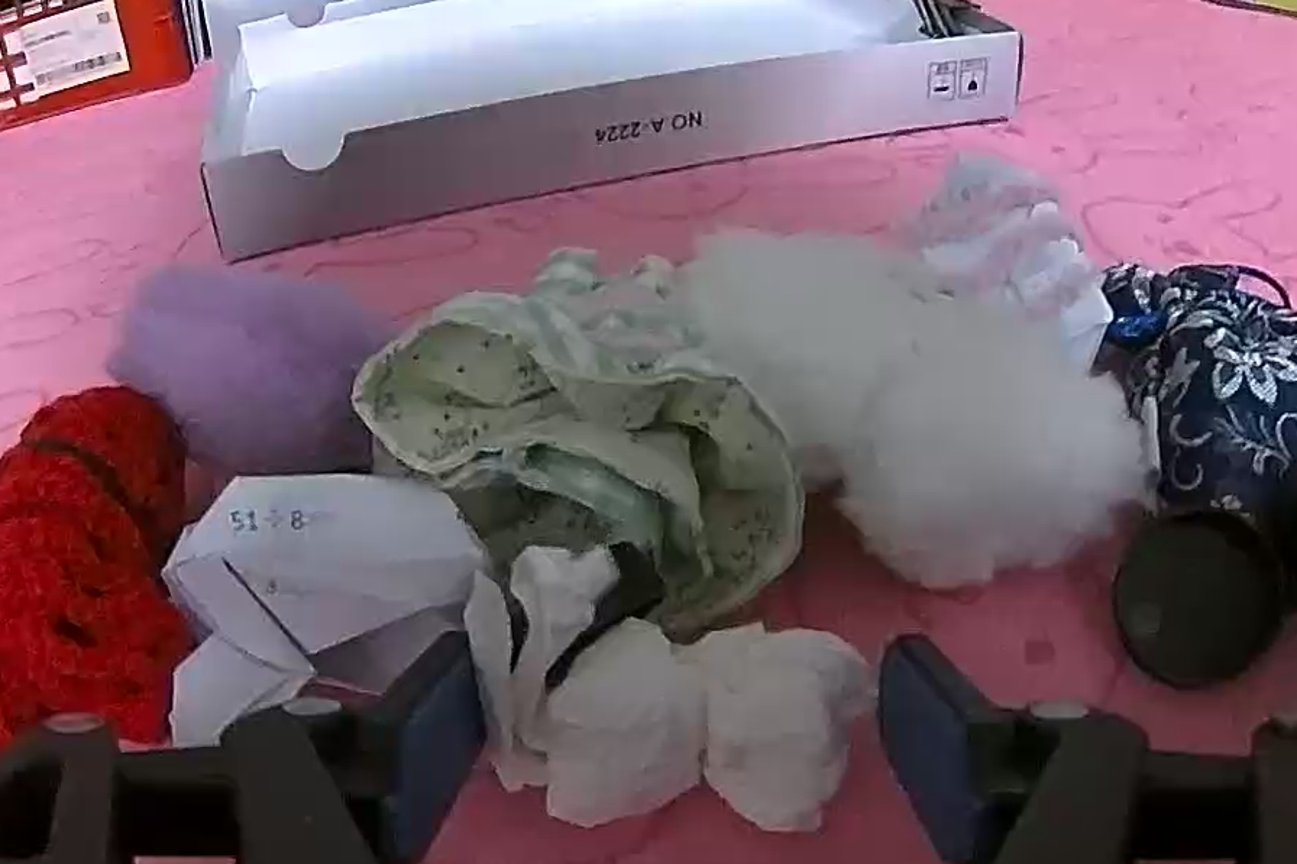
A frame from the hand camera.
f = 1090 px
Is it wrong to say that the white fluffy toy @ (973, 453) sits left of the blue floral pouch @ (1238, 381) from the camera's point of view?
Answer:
no
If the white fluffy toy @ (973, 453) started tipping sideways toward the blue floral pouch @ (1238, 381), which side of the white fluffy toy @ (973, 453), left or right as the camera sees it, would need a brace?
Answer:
right
